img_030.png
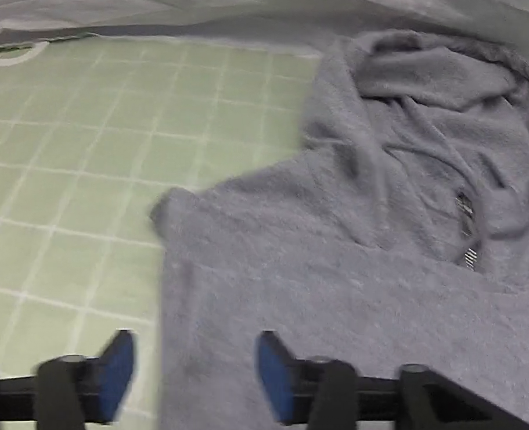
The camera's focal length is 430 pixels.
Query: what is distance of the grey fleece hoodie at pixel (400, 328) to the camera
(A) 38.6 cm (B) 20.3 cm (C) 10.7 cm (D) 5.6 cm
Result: (B) 20.3 cm
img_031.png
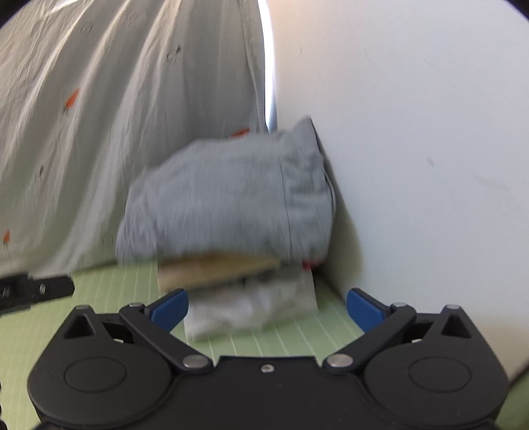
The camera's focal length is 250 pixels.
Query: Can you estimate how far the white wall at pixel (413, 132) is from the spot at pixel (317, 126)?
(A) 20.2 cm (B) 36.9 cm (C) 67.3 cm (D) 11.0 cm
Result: (A) 20.2 cm
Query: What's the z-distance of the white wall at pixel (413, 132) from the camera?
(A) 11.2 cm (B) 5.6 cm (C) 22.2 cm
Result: (C) 22.2 cm
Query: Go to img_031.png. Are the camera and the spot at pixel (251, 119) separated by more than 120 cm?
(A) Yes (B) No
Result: (B) No
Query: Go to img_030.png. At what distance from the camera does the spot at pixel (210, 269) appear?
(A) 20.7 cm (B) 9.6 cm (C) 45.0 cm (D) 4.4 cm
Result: (A) 20.7 cm
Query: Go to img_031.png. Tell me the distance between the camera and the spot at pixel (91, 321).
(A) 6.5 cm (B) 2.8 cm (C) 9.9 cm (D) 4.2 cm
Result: (A) 6.5 cm
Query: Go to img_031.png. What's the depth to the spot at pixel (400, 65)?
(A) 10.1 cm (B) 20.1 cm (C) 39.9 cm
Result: (B) 20.1 cm
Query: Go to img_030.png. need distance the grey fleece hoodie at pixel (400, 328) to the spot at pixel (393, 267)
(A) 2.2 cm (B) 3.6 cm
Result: (B) 3.6 cm
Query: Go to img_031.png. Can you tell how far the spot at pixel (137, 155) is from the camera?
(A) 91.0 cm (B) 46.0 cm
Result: (B) 46.0 cm
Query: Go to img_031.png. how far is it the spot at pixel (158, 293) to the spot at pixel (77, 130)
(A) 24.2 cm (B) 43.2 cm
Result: (B) 43.2 cm
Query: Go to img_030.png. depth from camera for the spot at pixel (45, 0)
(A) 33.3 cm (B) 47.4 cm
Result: (A) 33.3 cm
